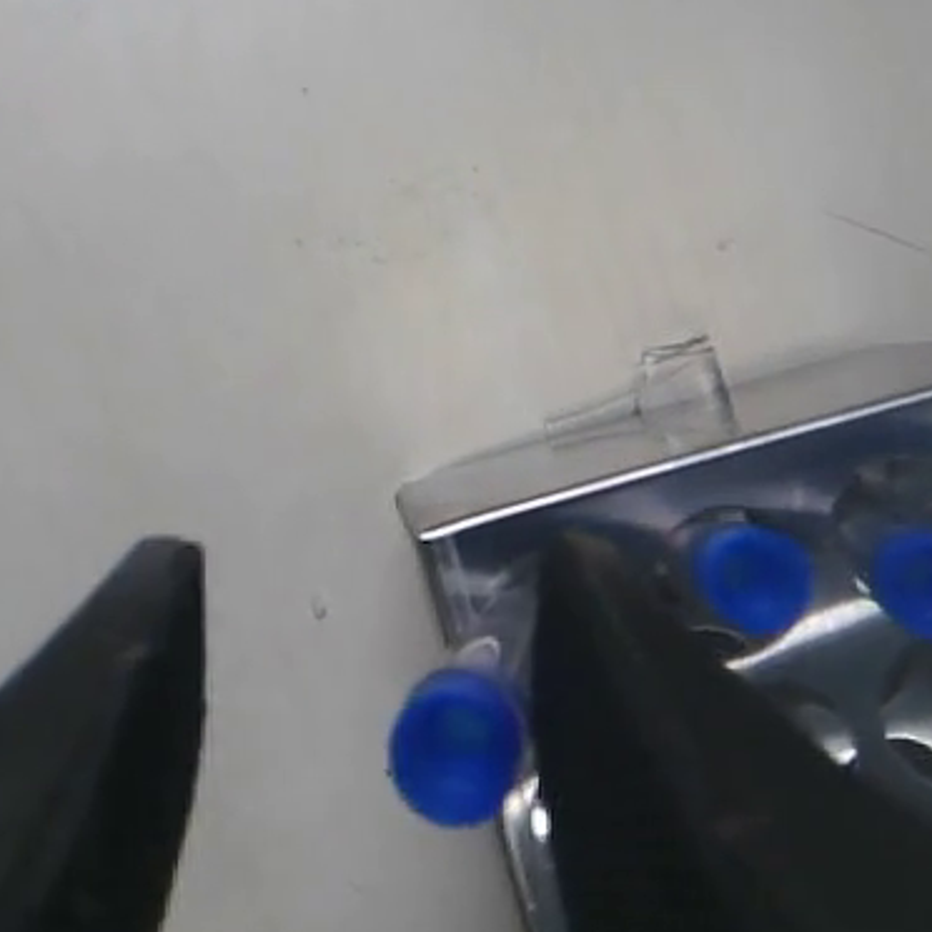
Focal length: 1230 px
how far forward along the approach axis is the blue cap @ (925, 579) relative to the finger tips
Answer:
2.4 cm from the fingertips.
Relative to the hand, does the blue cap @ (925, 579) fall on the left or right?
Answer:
Going by the photo, right.
